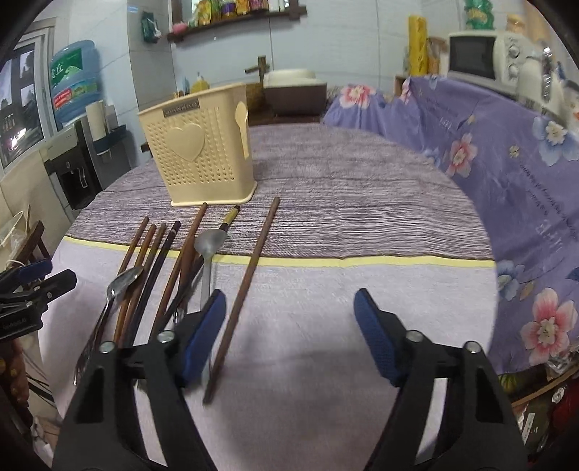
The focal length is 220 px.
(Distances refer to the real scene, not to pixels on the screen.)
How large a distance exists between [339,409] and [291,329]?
0.234 feet

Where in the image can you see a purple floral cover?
(507, 163)

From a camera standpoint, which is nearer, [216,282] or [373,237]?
[216,282]

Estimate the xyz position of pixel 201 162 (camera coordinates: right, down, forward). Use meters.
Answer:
(-0.114, -0.092, 0.260)

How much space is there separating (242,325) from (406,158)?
0.411m

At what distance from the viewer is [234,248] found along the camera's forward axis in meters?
0.232

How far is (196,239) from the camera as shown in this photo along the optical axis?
226mm

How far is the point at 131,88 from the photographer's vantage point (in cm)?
65.7

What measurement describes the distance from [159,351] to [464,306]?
22.0 centimetres

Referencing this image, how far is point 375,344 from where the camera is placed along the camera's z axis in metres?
0.082

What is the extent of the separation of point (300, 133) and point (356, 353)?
0.528 metres

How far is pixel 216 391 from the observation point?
120 mm

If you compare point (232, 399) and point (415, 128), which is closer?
point (232, 399)

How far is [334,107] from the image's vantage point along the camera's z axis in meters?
0.726

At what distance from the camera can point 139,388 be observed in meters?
0.112

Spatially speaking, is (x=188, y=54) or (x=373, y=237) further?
(x=188, y=54)

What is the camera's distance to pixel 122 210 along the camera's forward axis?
12.91 inches

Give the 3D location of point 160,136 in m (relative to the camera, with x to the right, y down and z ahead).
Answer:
(-0.168, -0.126, 0.234)
